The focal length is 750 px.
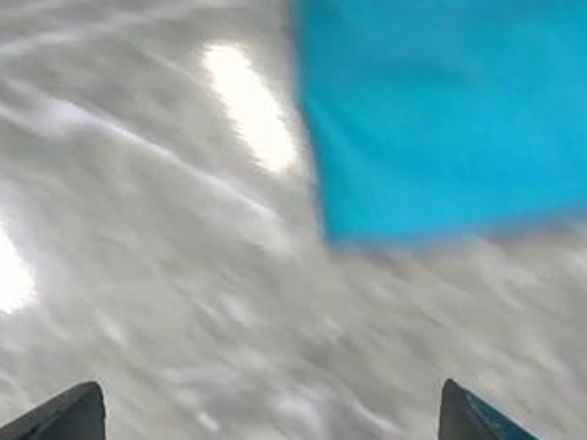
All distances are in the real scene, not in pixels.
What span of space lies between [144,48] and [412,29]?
95 mm

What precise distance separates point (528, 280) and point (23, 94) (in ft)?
0.639

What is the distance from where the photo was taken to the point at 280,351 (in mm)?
274

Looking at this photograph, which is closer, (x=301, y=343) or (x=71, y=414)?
(x=71, y=414)

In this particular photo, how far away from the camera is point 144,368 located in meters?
0.271

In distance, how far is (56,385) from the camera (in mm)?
269

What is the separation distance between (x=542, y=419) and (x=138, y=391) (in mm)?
152

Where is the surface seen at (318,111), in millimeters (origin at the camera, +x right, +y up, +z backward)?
(9, 38, -276)

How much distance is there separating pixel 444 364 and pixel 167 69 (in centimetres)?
14.7

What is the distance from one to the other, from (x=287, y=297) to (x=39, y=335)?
91mm

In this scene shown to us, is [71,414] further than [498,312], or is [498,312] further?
[498,312]

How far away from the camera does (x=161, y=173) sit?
27.4 centimetres

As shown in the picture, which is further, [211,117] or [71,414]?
[211,117]

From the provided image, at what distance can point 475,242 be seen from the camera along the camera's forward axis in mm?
279

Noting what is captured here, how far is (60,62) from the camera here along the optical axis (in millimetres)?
273

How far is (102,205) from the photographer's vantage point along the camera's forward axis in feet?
0.893

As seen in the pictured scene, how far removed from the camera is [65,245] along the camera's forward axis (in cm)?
27.1

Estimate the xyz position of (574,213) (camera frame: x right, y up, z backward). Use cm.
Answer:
(10.5, 0.2, -28.1)

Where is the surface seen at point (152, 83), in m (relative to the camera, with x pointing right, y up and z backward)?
(-0.050, 0.048, -0.275)

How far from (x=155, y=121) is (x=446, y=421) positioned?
0.174 meters

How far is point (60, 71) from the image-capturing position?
273 mm
